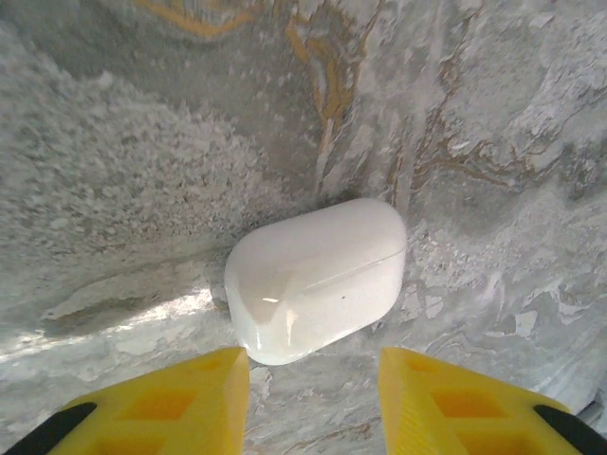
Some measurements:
Operator: What's the camera's distance to point (x=198, y=209)? Measure in cm. Roughly is fine. Just the number.
Robot: 10
Operator: Who's farther from the camera here, point (x=589, y=356) or the case at (x=318, y=279)?
Robot: point (x=589, y=356)
Operator: Which sits in front relative to the camera, point (x=534, y=159) or point (x=412, y=81)?
Robot: point (x=412, y=81)
Operator: Looking at this photo, what's the depth of point (x=274, y=248)? Measure in cm. Roughly is fine. Just the number.
Robot: 10
Operator: depth of point (x=221, y=327)
Measure in cm. Roughly is fine. Just the number.
Robot: 12
Operator: Depth estimate for point (x=494, y=27), please. Measure in cm. Roughly is fine. Just the number.
Robot: 13
